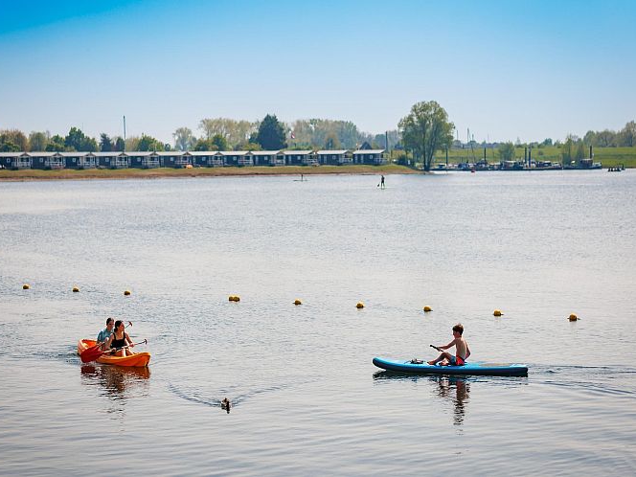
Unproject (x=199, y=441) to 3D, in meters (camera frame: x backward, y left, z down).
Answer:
(-23.03, 3.02, 5.17)

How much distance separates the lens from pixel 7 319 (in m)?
40.1

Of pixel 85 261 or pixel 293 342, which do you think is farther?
pixel 85 261

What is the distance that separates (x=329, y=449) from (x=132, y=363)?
11.0 metres

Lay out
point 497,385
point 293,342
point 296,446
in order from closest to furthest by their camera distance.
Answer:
point 296,446
point 497,385
point 293,342

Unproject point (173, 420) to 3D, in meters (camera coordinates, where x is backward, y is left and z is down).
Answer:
(-24.83, 3.97, 5.02)

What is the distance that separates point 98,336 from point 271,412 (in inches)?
419

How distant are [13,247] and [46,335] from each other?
127 ft

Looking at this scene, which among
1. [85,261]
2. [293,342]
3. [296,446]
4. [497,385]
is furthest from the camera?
[85,261]

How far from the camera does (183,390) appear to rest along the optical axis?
27984 millimetres

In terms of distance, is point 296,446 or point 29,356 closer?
point 296,446

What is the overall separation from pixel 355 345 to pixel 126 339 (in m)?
8.44

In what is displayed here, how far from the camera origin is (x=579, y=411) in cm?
2531

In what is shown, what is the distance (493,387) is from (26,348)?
57.8 ft

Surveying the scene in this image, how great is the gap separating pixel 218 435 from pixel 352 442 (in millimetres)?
3491

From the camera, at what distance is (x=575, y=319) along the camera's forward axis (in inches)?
1488

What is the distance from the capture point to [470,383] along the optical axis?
28.4 metres

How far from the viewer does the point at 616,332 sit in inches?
1397

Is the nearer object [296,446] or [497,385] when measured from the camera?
[296,446]

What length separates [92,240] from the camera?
257ft

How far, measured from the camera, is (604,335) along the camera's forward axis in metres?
35.0

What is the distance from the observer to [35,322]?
39.4m

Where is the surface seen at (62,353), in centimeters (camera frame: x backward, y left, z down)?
(-3329, 944, 427)
